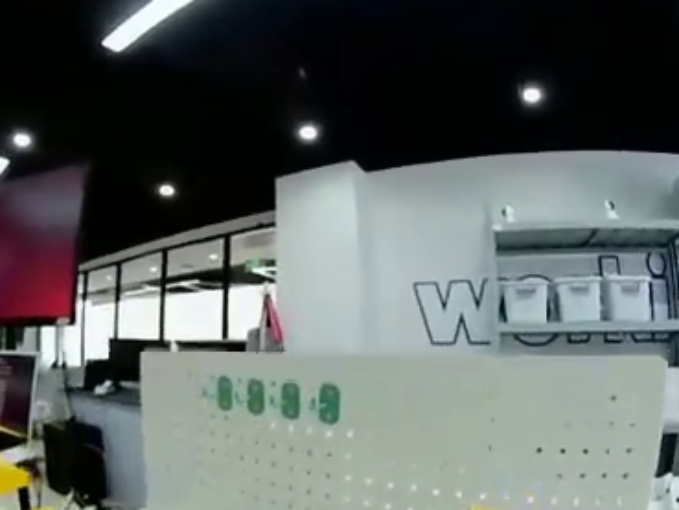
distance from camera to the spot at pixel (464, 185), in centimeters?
Depth: 286.3cm.

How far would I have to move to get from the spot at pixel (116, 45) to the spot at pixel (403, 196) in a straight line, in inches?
They're about 88.8in apart.

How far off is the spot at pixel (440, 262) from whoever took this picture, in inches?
Maybe 111.0in.

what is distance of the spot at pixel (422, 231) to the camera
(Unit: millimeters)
The camera is 2925mm from the spot at pixel (422, 231).

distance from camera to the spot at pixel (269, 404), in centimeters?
About 44.2cm.

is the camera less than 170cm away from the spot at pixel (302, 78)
No

